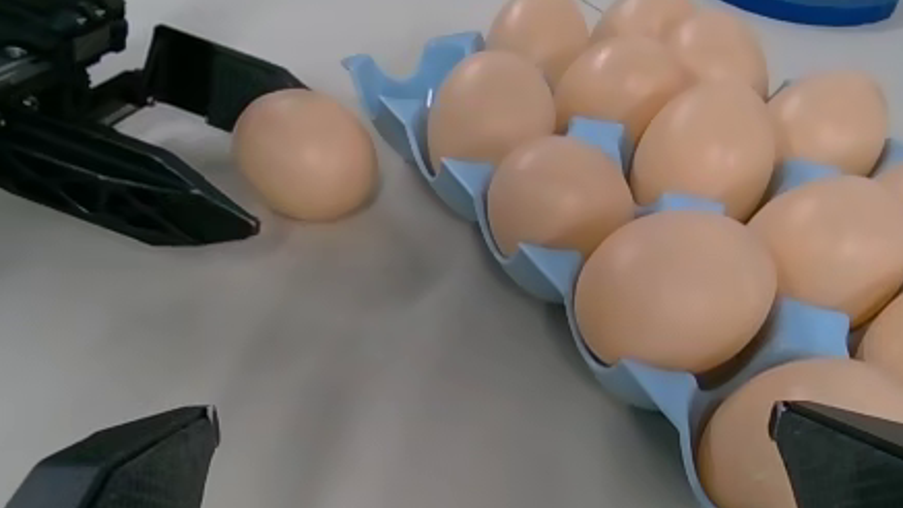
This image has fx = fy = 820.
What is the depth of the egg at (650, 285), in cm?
19.4
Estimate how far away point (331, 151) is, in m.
0.261
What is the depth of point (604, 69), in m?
0.267
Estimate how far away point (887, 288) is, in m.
0.209
